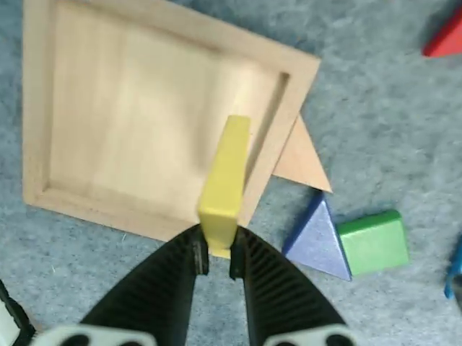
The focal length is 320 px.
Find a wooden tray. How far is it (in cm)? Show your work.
Position in the image: (37, 100)
Edge pixels: (22, 120), (298, 120)
Size in the image = 298 - 22 = 276 px
Real size ~ 13.0 cm
Distance from the camera = focal length * real size / size in the image = 320 * 13.0 / 276 = 15.1 cm
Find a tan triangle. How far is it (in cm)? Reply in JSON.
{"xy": [300, 162], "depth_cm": 16.2}
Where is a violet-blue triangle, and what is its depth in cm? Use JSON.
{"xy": [317, 242], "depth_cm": 18.8}
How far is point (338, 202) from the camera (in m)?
0.184
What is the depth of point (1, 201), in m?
0.189
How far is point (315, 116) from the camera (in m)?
0.160
